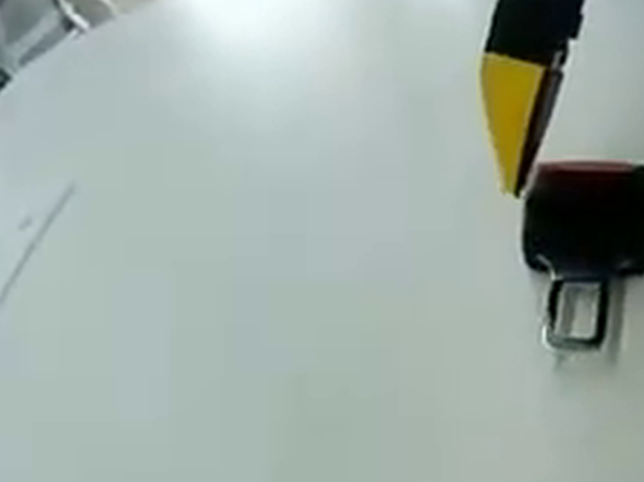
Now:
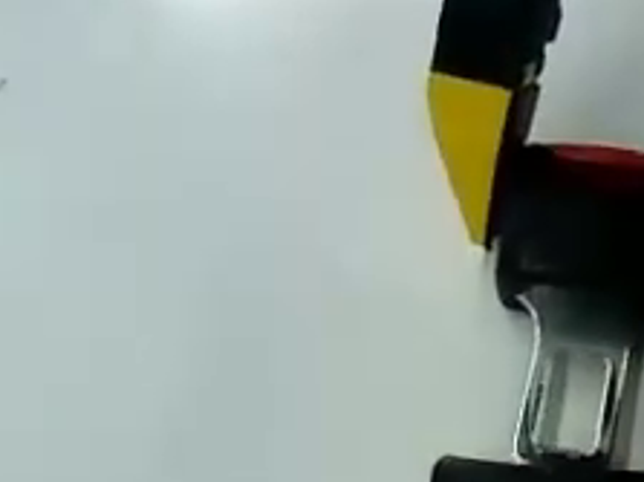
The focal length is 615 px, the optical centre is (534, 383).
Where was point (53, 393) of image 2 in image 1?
[142, 467]
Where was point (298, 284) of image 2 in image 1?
[353, 389]
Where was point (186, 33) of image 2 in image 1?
[245, 145]
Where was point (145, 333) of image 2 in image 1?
[224, 423]
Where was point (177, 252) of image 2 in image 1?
[249, 355]
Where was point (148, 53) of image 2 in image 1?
[212, 162]
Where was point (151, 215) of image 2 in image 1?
[225, 319]
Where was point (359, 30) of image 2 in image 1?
[399, 155]
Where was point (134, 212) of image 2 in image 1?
[209, 315]
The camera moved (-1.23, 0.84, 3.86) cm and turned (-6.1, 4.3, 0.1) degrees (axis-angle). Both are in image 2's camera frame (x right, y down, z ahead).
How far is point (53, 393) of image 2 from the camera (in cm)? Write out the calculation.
Same point in image 1: (142, 467)
Lens distortion: too large to triangulate
Depth ≈ 15.1 cm
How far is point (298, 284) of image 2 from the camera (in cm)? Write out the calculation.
Same point in image 1: (353, 389)
Lens distortion: too large to triangulate
Depth ≈ 16.3 cm
